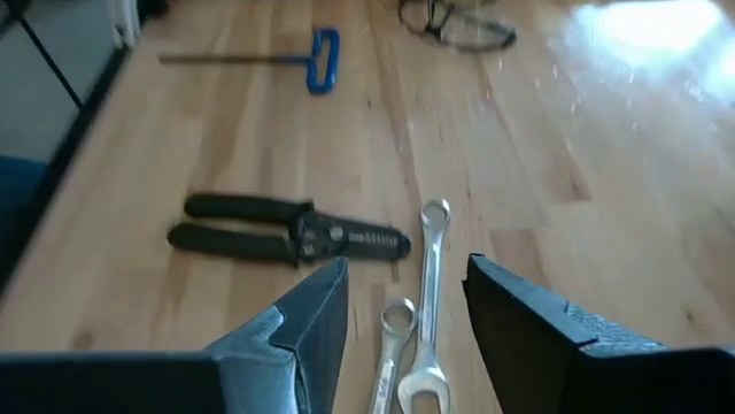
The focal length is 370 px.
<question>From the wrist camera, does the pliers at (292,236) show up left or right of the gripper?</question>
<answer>Left</answer>
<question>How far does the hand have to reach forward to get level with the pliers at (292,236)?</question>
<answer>Approximately 13.4 cm</answer>
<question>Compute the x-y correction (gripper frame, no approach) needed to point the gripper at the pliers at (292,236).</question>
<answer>6.7 cm left; 5.1 cm down</answer>
